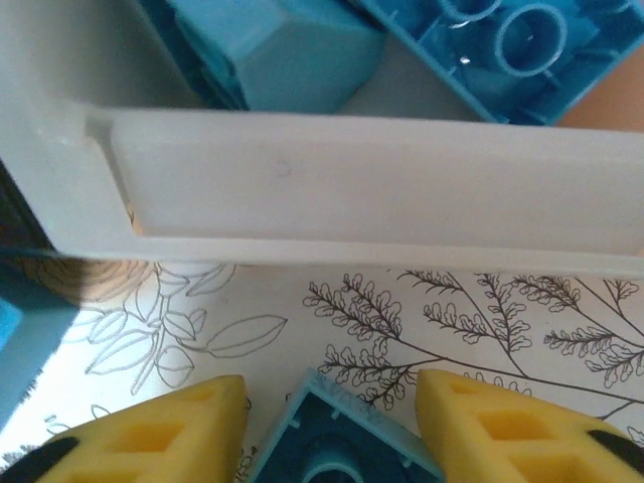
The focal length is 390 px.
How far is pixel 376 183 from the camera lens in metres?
0.061

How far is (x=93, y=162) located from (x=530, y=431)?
0.085m

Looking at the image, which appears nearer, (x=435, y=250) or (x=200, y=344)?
(x=435, y=250)

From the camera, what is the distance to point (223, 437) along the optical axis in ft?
0.261

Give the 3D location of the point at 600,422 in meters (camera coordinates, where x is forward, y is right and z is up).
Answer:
(0.065, 0.046, -0.030)

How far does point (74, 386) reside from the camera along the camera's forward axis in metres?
0.095

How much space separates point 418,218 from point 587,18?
5.4 cm

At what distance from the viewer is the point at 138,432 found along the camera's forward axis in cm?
7.1

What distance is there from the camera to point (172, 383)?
0.313 ft

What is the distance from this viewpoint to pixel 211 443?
7.2cm

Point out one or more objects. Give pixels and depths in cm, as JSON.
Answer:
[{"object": "light-blue brick", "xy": [342, 448], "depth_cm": 7.7}]

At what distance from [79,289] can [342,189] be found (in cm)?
7.7

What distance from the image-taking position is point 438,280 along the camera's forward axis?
0.099 m

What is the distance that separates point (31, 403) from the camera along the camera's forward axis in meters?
0.095

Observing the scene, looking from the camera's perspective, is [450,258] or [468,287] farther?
[468,287]

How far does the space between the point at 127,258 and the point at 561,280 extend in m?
0.101

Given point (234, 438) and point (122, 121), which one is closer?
point (122, 121)

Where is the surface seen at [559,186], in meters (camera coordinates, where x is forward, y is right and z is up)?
(0.061, 0.037, 0.008)
